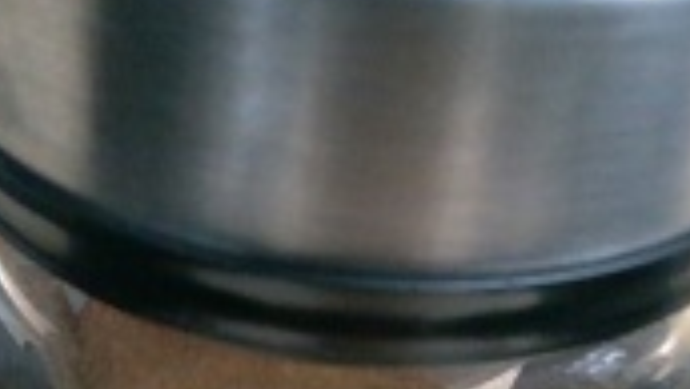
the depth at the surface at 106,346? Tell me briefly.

Looks like 0.054 m.

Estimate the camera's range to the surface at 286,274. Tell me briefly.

I'd say 0.049 m.

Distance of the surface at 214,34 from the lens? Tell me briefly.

0.042 m.

